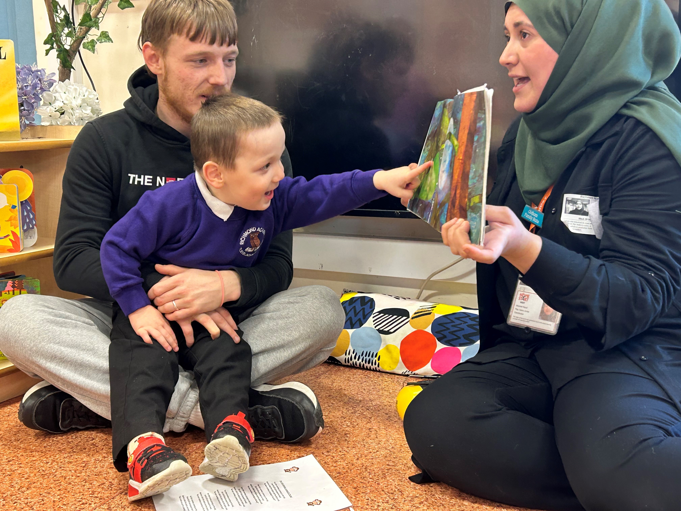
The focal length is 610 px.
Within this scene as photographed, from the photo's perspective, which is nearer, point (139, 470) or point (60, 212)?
point (139, 470)

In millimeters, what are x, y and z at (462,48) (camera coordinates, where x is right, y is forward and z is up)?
(375, 1871, 636)

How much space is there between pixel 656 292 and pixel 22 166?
1799mm

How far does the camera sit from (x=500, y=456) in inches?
42.3

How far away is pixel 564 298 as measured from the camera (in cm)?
102

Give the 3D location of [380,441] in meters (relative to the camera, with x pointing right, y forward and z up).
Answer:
(0.09, 1.38, -0.42)

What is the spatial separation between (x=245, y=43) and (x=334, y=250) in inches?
31.3

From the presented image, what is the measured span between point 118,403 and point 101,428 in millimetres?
317

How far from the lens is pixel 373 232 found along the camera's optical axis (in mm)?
2225

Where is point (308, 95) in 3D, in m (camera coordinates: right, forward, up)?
(-0.11, 2.08, 0.55)

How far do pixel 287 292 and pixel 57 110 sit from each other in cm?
98

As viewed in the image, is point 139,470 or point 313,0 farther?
point 313,0

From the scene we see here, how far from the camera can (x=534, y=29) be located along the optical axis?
118cm

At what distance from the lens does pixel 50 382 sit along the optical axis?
4.49 ft

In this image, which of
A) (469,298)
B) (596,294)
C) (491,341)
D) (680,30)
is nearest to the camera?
(596,294)

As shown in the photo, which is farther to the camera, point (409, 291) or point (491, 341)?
point (409, 291)

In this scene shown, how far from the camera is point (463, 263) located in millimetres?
2059

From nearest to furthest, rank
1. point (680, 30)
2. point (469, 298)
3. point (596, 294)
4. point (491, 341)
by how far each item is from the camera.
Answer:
point (596, 294) < point (491, 341) < point (680, 30) < point (469, 298)

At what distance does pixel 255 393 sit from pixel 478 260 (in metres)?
0.68

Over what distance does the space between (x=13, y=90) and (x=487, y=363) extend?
4.76 feet

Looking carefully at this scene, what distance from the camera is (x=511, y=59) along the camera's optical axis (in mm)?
1212

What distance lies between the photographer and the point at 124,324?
4.32 feet

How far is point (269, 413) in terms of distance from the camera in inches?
52.7
